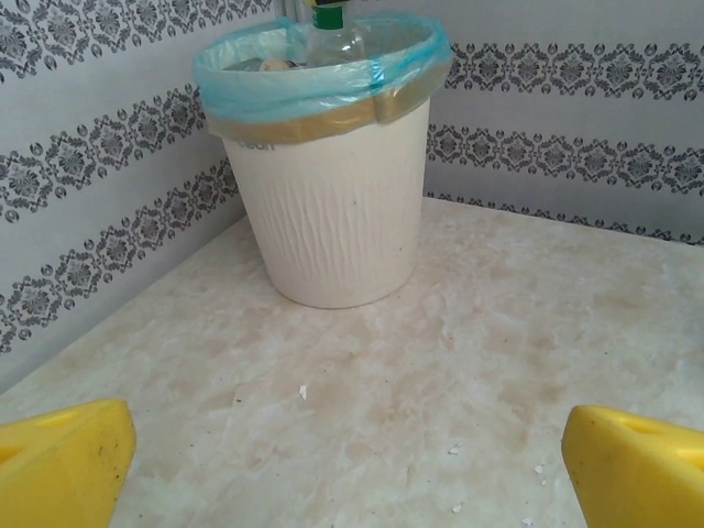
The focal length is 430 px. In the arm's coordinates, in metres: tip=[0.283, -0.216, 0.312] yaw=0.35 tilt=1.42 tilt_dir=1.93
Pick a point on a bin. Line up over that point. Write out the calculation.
Bin: pixel (330, 187)
Where the gripper would land: below the image
Offset right in the image ≈ -0.028 m
Offset up in the image ≈ 0.355 m
Image right, in the arm's axes = (cos(yaw), sin(yaw)) = (cos(0.35), sin(0.35)) = (0.939, 0.343)
Image up, in the arm's axes = (-sin(yaw), cos(yaw)) = (-0.343, 0.939)
Move = offset right · image right + offset up · image up = -0.028 · (0.939, 0.343) + 0.355 · (-0.343, 0.939) = (-0.148, 0.324) m
Goal = tip + move = (0.283, -0.216) + (-0.148, 0.324) = (0.135, 0.108) m
Length of the move = √((-0.148)² + 0.324²) = 0.356 m
Already lined up (within 0.02 m)? 0.356 ≥ 0.02, so no
